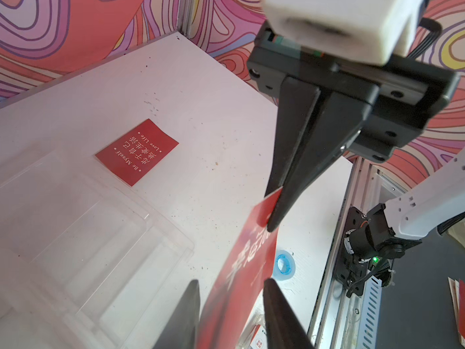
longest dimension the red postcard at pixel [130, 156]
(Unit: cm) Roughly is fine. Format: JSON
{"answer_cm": 14}

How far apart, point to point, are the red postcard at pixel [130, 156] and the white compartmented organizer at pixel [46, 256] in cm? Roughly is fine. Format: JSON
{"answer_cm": 21}

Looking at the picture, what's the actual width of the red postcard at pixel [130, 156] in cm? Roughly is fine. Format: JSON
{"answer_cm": 10}

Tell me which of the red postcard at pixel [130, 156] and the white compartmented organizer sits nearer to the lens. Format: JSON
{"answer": "white compartmented organizer"}

